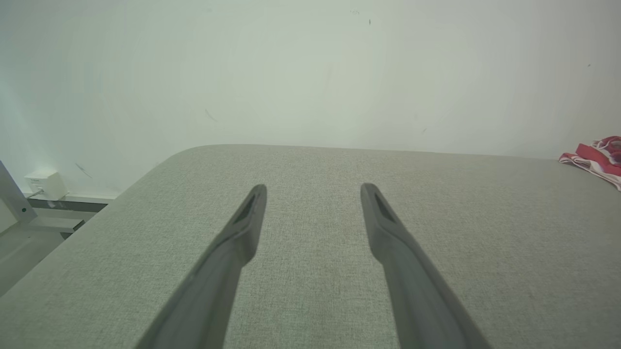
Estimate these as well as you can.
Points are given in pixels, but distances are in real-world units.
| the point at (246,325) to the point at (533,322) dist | 10 in. |
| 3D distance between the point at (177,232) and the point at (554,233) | 18 in. |
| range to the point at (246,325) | 7 in. |
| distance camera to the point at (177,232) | 11 in. |
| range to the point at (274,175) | 15 in. |
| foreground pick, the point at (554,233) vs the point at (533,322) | The point at (533,322). |
